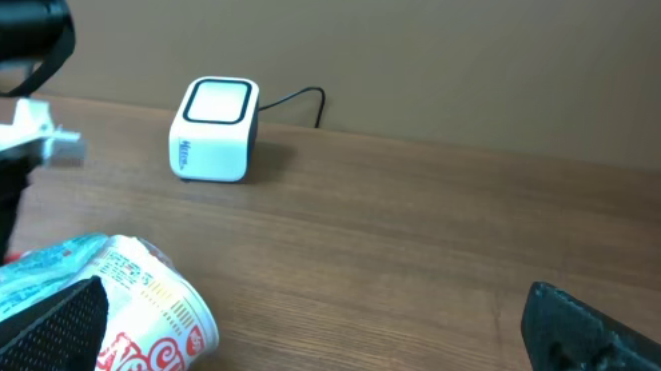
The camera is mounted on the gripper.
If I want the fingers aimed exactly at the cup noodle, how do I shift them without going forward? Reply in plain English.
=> Translate 8.8 cm left and 10.5 cm down.
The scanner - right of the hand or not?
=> No.
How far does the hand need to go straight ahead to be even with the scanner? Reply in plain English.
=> Estimated 37.3 cm.
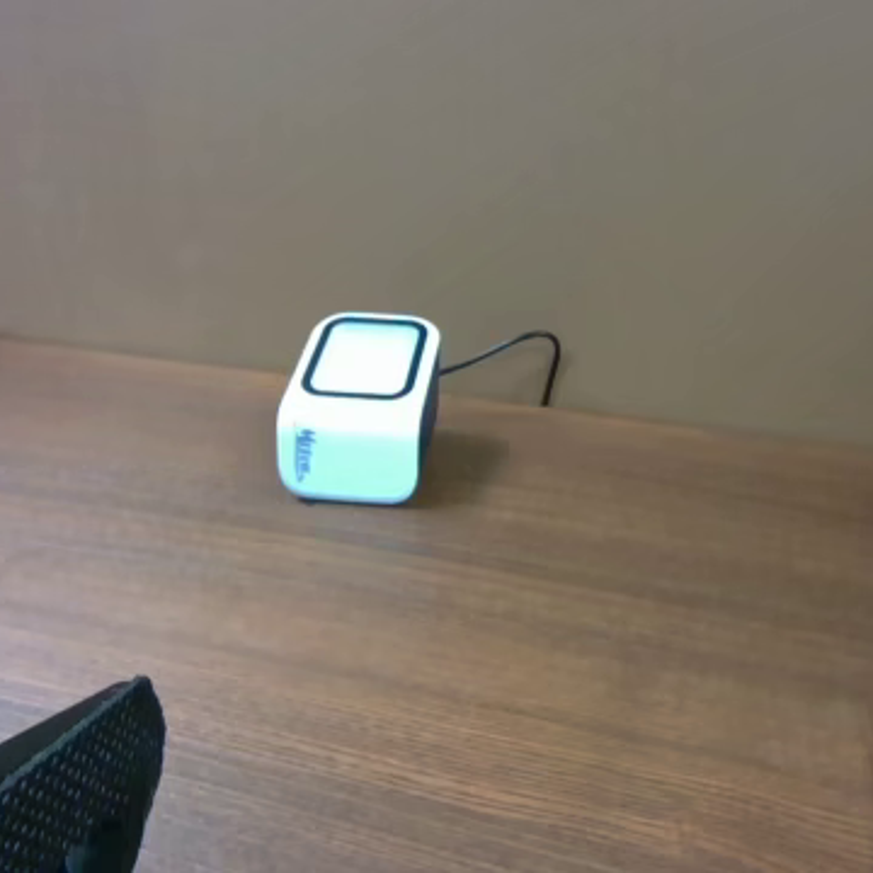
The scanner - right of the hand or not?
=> No.
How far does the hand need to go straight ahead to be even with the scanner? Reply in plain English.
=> Estimated 37.2 cm.
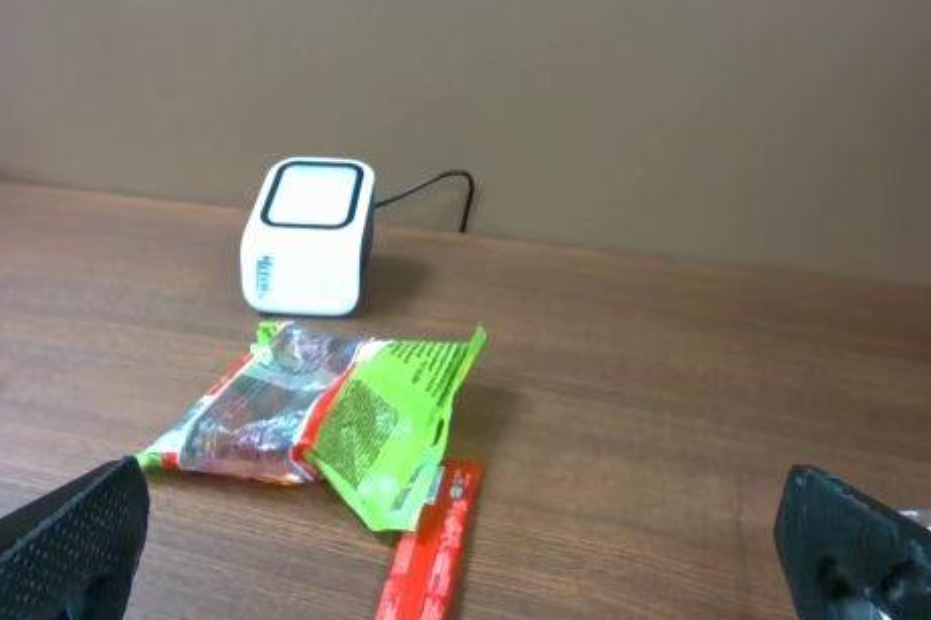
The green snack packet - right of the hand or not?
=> No.
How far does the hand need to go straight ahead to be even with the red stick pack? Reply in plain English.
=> Estimated 15.4 cm.
